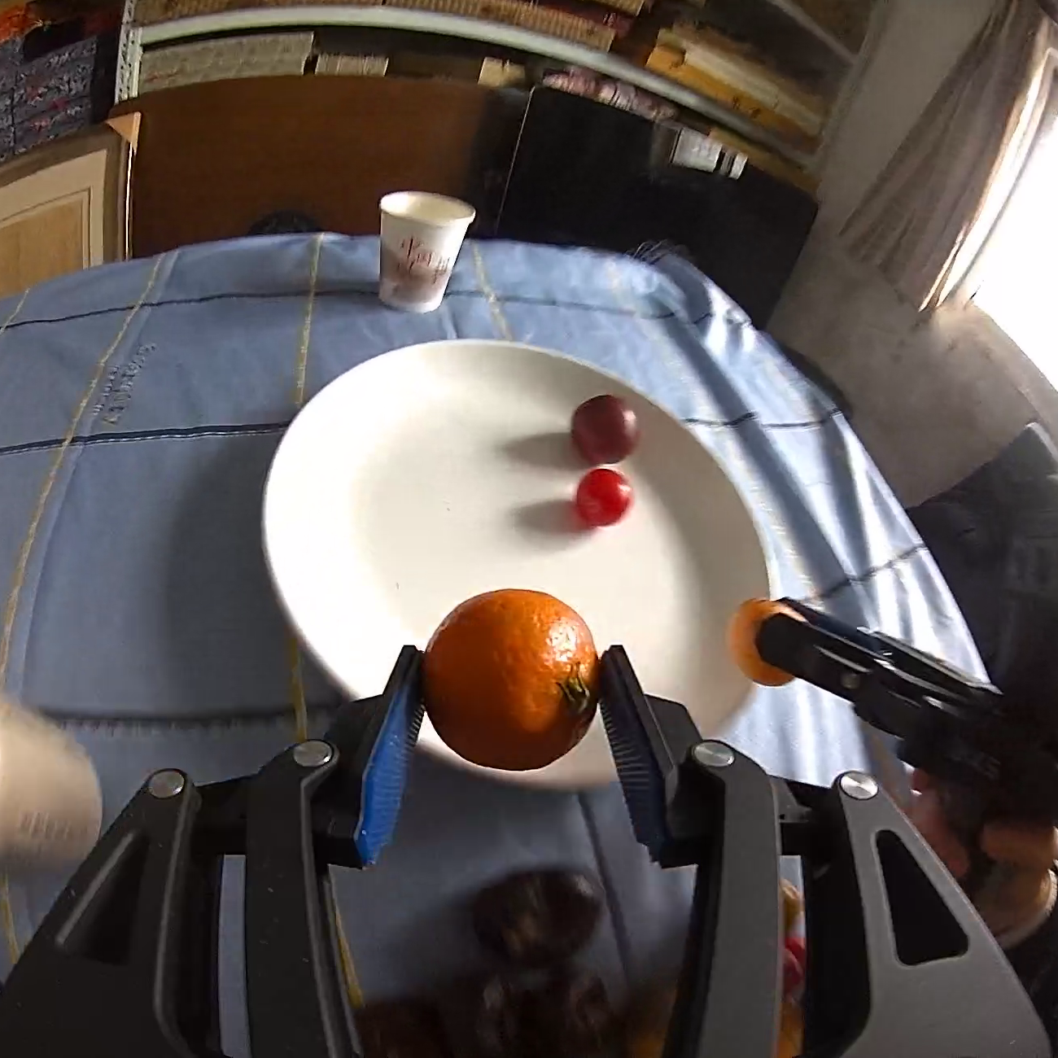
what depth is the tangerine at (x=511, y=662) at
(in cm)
10.1
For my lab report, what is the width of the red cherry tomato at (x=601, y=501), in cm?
3.0
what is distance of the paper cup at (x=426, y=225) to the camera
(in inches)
11.9
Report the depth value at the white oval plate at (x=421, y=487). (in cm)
25.3
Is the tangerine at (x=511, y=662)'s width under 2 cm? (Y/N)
N
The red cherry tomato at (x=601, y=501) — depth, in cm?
25.2
